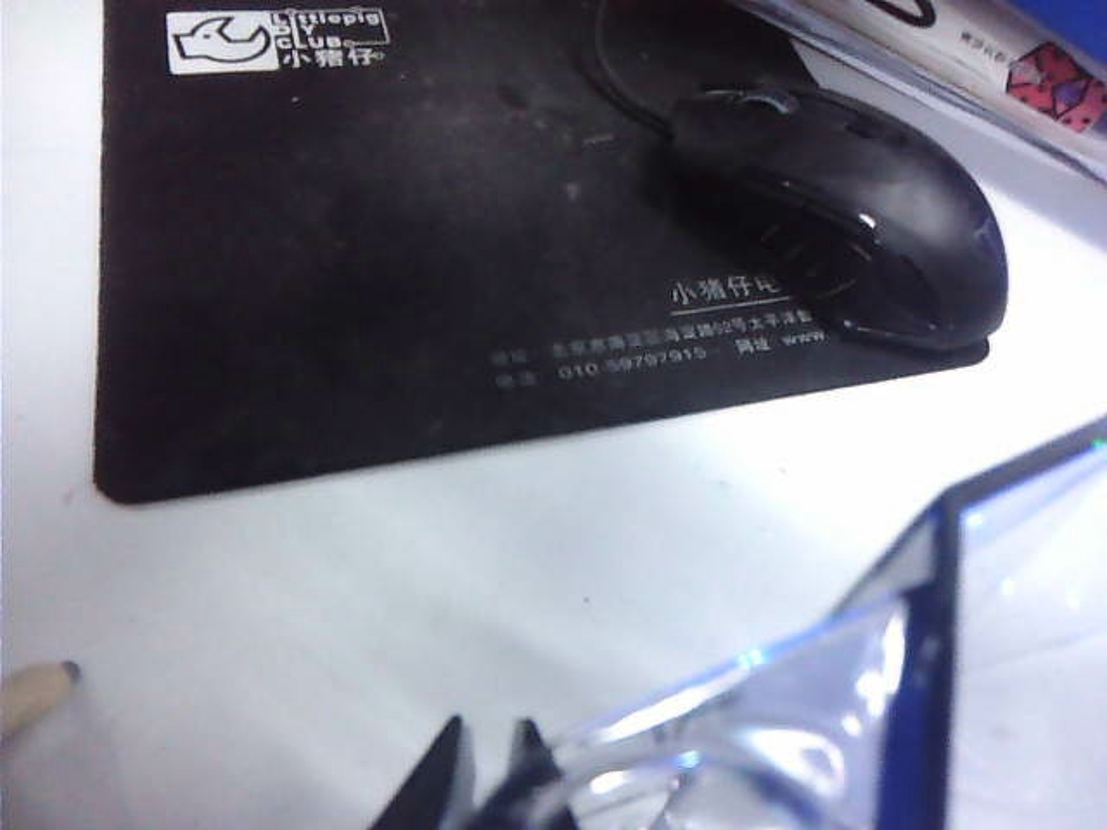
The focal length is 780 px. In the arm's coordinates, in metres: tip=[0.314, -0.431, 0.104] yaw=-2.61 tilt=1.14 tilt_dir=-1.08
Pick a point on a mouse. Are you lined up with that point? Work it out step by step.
Mouse: pixel (846, 210)
Going straight down, the gripper lands: below the picture
Offset right in the picture ≈ 0.089 m
Offset up in the picture ≈ 0.155 m
Picture right, in the arm's axes = (cos(yaw), sin(yaw)) = (cos(-2.61), sin(-2.61)) = (-0.862, -0.507)
Picture up, in the arm's axes = (-sin(yaw), cos(yaw)) = (0.507, -0.862)
Move = offset right × picture right + offset up × picture up = 0.089 × (-0.862, -0.507) + 0.155 × (0.507, -0.862) = (0.002, -0.179) m
Target = tip + move = (0.314, -0.431) + (0.002, -0.179) = (0.316, -0.610) m
Length of the move = √(0.002² + (-0.179)²) = 0.179 m
Lined up (within 0.02 m)? 0.179 ≥ 0.02, so no
